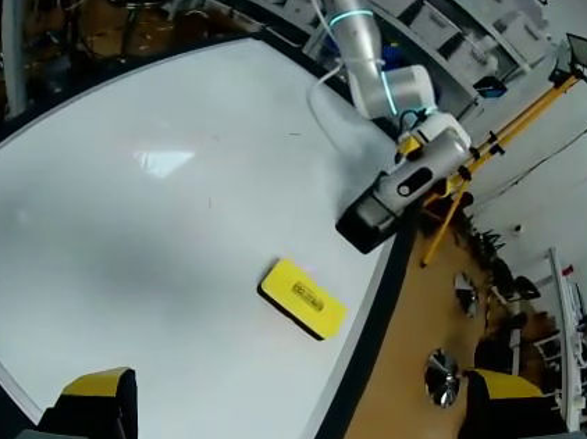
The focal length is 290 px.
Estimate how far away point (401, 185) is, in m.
0.372
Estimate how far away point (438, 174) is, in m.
0.340
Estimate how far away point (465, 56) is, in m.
1.346
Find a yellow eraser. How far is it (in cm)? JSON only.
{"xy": [287, 286], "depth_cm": 34.6}
